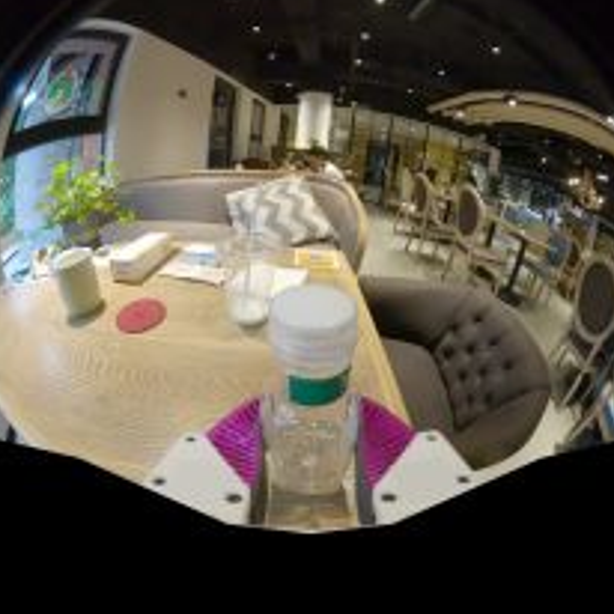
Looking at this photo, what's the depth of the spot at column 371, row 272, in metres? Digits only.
2.337

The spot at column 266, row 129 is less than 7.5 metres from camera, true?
Yes.

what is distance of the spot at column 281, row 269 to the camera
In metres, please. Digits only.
0.514

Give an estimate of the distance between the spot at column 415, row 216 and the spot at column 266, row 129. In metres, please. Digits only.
4.431

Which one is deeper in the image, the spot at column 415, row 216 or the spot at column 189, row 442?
spot at column 415, row 216

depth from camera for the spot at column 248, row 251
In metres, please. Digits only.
0.331

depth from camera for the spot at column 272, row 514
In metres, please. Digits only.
0.152

